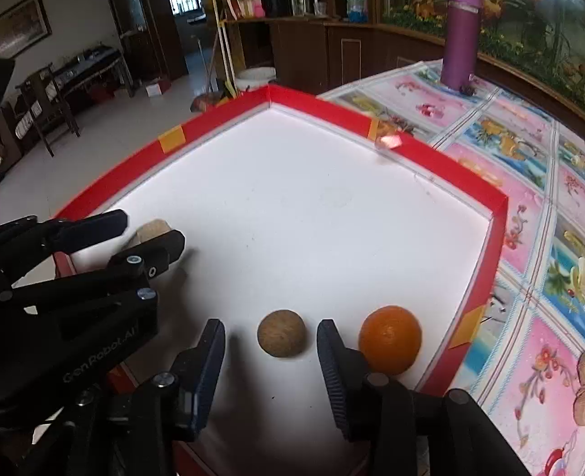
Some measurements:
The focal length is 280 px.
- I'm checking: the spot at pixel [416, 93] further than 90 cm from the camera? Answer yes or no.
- no
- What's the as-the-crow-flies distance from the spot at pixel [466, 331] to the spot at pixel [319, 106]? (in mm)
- 231 mm
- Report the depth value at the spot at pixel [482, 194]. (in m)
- 0.186 m
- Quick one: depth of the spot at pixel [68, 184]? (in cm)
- 162.2 cm
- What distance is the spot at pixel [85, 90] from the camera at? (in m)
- 2.613 m
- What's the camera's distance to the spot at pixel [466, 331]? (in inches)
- 4.5 in
